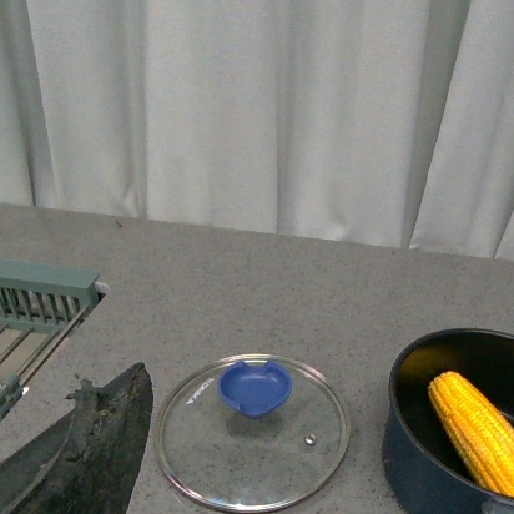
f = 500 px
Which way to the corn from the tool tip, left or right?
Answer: Right.
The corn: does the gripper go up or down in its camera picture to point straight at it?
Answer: Down.
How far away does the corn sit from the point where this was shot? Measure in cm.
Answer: 35.0 cm.
